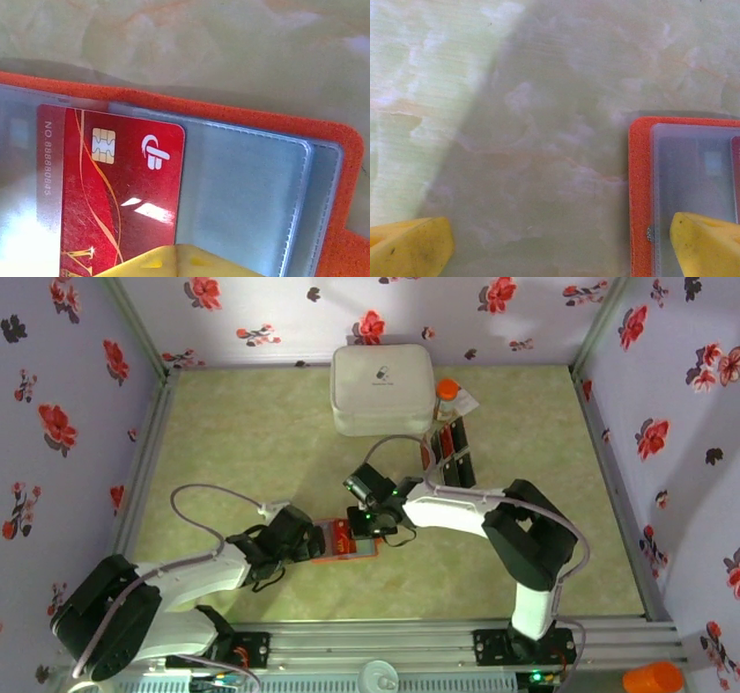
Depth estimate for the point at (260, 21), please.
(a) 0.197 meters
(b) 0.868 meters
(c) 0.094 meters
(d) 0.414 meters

(c)

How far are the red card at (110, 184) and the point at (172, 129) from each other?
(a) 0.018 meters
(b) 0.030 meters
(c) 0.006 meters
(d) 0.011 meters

(b)

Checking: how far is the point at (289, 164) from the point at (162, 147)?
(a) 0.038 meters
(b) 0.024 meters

(a)

